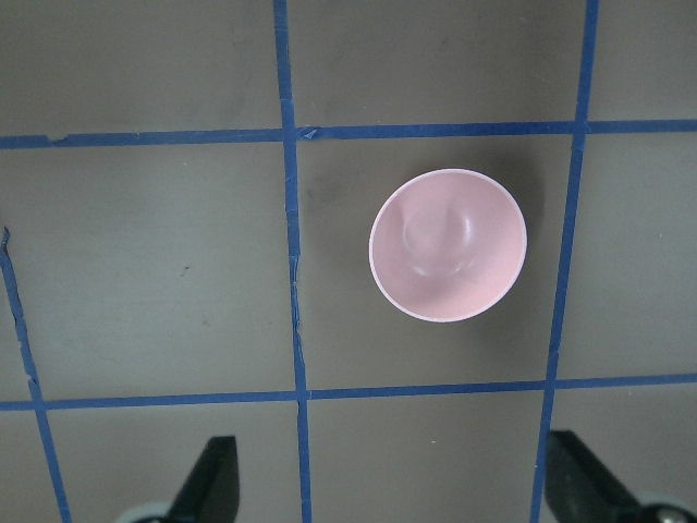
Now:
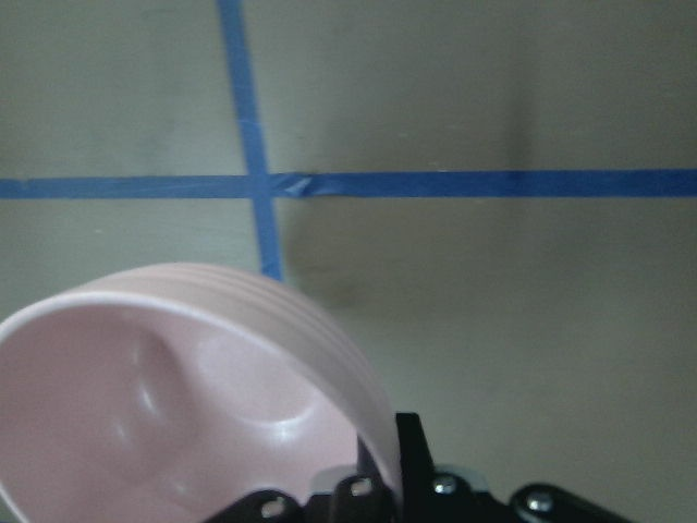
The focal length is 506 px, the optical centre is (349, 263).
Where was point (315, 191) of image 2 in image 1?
[319, 136]
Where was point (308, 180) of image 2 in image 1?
[316, 130]
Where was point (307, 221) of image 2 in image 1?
[314, 153]
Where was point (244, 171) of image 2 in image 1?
[281, 126]
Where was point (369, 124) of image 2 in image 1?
[348, 102]
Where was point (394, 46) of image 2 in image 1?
[360, 65]
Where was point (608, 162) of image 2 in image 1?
[454, 120]
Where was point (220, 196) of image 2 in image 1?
[265, 140]
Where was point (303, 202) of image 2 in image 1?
[312, 142]
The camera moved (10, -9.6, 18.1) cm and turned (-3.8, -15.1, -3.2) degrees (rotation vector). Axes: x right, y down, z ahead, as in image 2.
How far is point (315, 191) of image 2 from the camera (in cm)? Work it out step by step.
Match in image 1: (319, 136)
Lens distortion: small
Corrected for the turn = (319, 136) rotated by (3.8, 15.1, 3.2) degrees = (463, 99)
Disparity in x = 463 − 315 = 148 px
Pixels from centre = 463 − 349 = 114 px
Depth = (focal length × move right − pixels from centre × move ahead) / disparity = (506 × 10 − 114 × 18.1) / 148 = (5060 − 2063.4) / 148 = 2996.6 / 148 = 20.2 cm
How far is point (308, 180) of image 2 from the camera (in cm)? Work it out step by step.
Match in image 1: (316, 130)
Lens distortion: small
Corrected for the turn = (316, 130) rotated by (3.8, 15.1, 3.2) degrees = (460, 92)
Disparity in x = 460 − 308 = 152 px
Pixels from centre = 460 − 349 = 111 px
Depth = (focal length × move right − pixels from centre × move ahead) / disparity = (506 × 10 − 111 × 18.1) / 152 = (5060 − 2009.1) / 152 = 3050.9 / 152 = 20.1 cm
